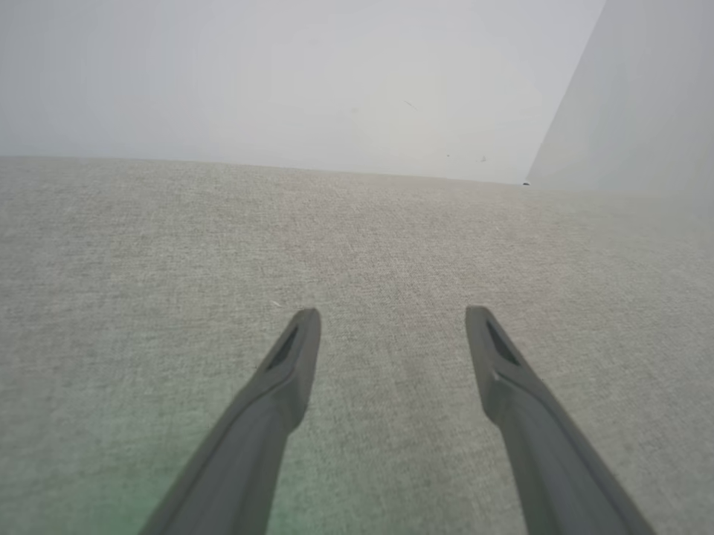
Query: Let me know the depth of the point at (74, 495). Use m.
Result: approximately 0.097 metres
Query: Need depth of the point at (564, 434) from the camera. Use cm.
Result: approximately 6.3 centimetres
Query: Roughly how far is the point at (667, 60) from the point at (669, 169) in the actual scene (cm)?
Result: approximately 26.2 centimetres
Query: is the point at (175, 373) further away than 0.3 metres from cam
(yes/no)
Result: no
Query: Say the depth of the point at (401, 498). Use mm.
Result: approximately 104 millimetres
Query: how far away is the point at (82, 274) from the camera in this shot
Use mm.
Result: approximately 157 millimetres
